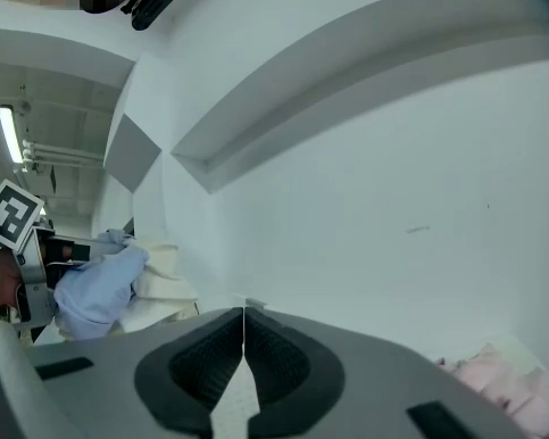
How far into the scene is the spot at (93, 146), counting from the camera?
The camera sees the spot at (93, 146) at a depth of 162.8 centimetres.

Guess how far the spot at (144, 200) is from the lens.
The spot at (144, 200) has a depth from the camera of 56.5 centimetres.

Range to the spot at (144, 339)?
The spot at (144, 339) is at a depth of 5.5 centimetres.

what depth is the spot at (265, 355) at
From the viewpoint of this photo, the spot at (265, 355) is 8.0 centimetres away.

Has the spot at (281, 190) got more than 32 centimetres of space between it and the camera?
yep

What's the distance to the spot at (184, 100) from the camera position?
The camera sees the spot at (184, 100) at a depth of 48.8 centimetres.

